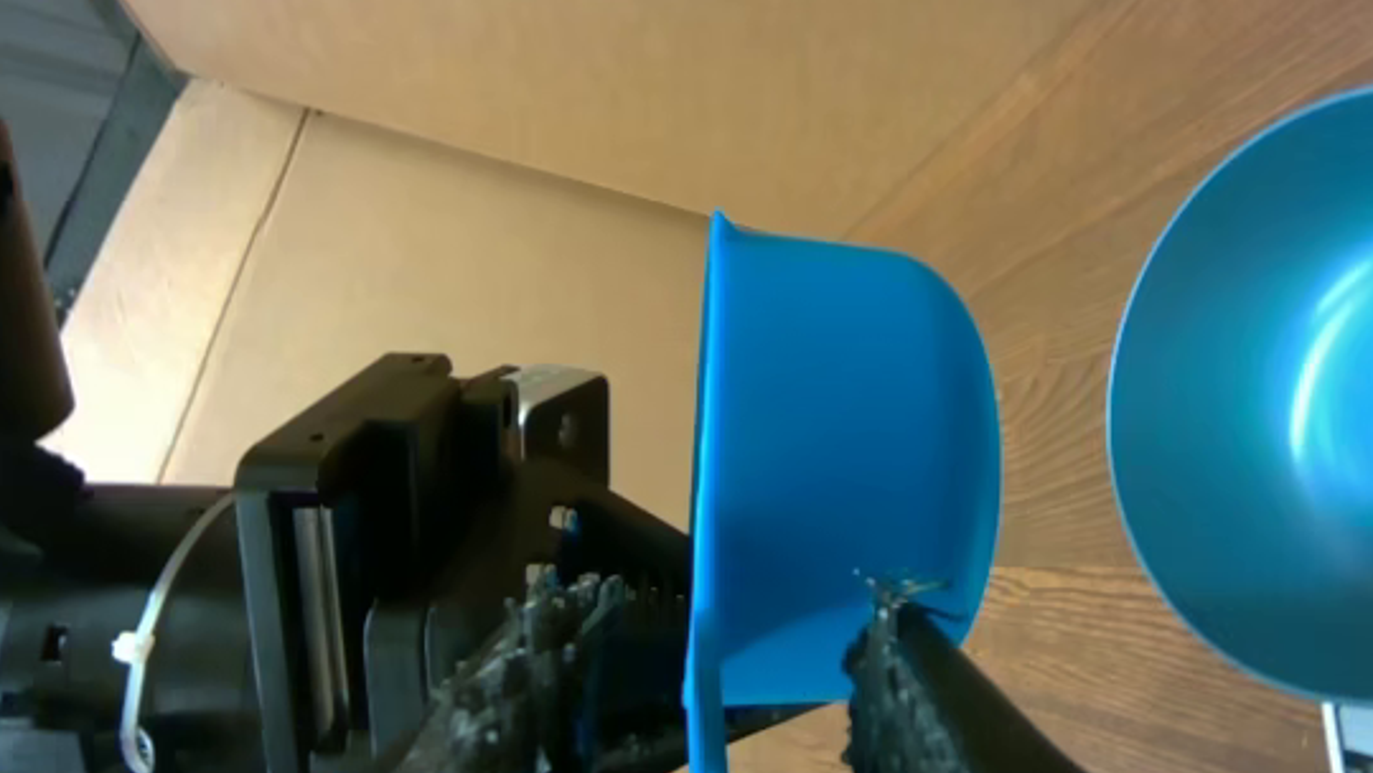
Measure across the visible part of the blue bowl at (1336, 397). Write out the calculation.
Actual size ≈ 16.6 cm
Edge pixels: (1333, 100), (1333, 697)
Size in the image = 697 - 100 = 597 px
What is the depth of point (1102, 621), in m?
0.435
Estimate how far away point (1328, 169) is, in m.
0.259
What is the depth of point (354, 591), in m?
0.130
